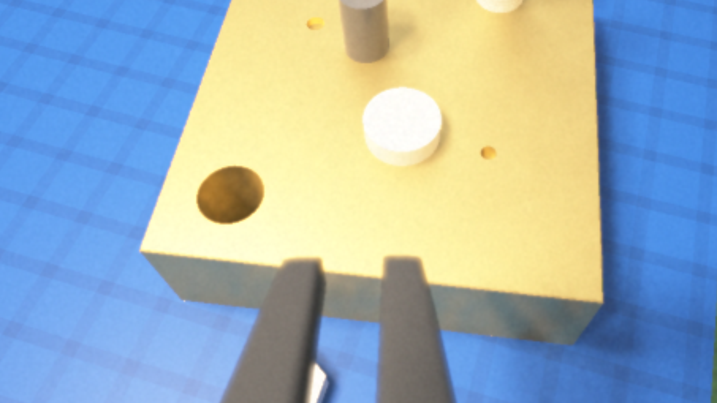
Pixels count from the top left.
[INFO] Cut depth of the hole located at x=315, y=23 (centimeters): 0.3
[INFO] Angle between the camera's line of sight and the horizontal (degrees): 61
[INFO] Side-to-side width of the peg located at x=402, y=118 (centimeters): 2.5
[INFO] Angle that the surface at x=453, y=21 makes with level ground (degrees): 0
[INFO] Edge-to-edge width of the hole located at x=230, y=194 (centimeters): 2.2
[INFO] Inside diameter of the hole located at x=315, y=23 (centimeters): 0.7
